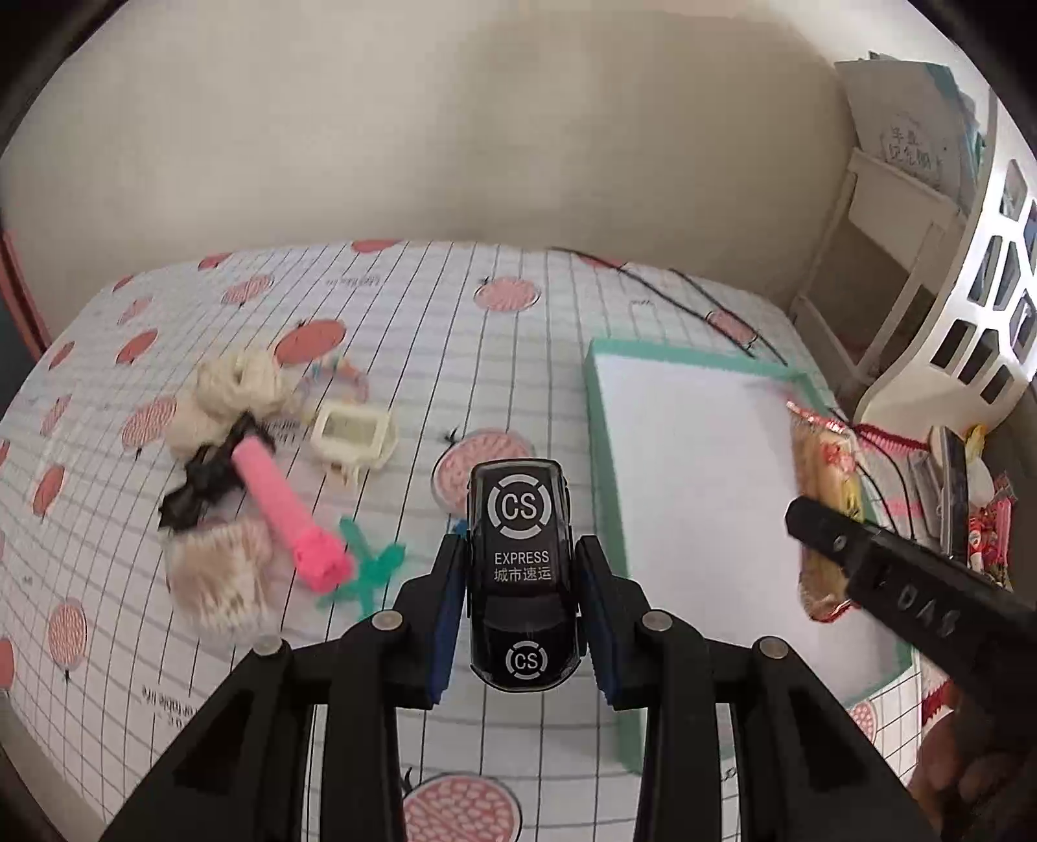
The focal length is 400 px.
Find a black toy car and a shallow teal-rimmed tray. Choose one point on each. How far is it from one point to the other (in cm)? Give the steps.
Black toy car: at (522, 569), depth ≈ 9.9 cm
Shallow teal-rimmed tray: at (606, 453), depth ≈ 24.3 cm
Gap in the image plane ≈ 6.1 cm
Depth gap = 24.3 - 9.9 = 14.4 cm
Total distance = √(gap in the image plane² + depth gap²) = √(6.1² + 14.4²) = 15.6 cm
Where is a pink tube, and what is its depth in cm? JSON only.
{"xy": [285, 517], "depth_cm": 19.1}
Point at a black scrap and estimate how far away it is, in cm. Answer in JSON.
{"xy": [201, 485], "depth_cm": 20.1}
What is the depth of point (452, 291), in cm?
38.6
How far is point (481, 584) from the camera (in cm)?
10.0
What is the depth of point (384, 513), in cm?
23.2
